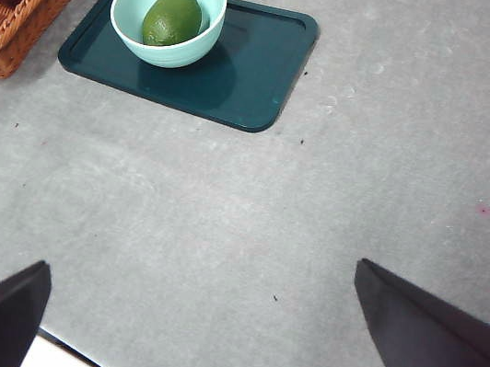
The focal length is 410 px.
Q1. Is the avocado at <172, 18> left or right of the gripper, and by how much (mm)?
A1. 30 millimetres to the left

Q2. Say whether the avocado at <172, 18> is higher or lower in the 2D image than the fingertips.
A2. Higher

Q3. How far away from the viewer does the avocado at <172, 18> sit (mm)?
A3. Roughly 409 millimetres

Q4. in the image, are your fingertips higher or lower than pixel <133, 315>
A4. Higher

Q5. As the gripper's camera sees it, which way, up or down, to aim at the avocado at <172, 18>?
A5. Up

